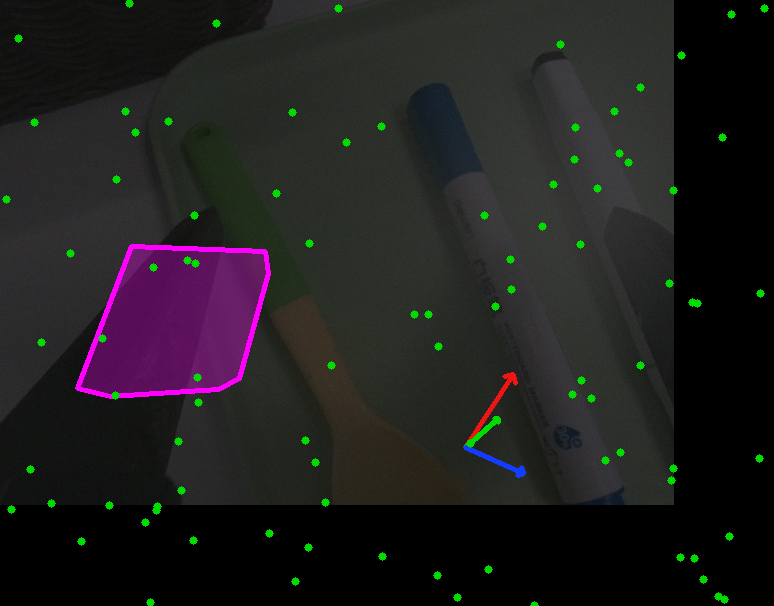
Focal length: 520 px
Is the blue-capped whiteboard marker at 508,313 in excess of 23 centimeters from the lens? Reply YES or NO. NO.
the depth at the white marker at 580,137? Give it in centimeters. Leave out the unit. 17.3
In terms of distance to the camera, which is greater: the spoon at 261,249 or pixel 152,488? spoon at 261,249
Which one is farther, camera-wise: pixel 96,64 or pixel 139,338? pixel 96,64
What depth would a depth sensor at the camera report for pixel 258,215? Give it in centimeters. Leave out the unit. 17.1
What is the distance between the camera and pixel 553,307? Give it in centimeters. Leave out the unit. 16.7
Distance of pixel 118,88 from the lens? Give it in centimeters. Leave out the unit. 19.9
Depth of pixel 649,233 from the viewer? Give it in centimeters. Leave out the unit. 10.3
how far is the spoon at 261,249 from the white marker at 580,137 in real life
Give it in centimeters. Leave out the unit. 11.6
